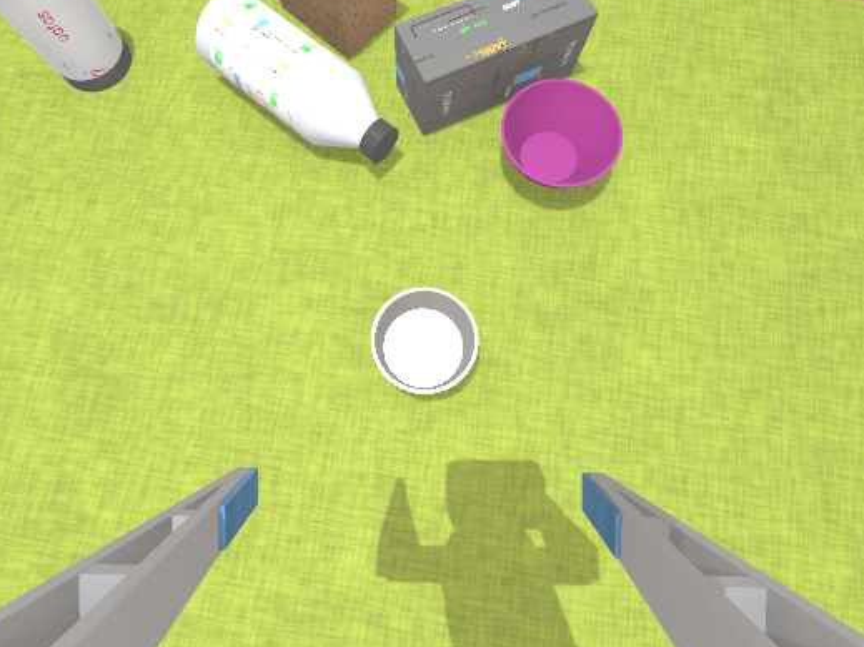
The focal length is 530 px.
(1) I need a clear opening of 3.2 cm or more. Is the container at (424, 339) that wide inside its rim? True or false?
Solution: True
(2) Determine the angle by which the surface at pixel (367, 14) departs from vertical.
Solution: 0°
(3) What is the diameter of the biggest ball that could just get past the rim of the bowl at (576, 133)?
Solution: 8.3 cm
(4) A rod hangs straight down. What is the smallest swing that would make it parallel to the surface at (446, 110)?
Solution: 0°
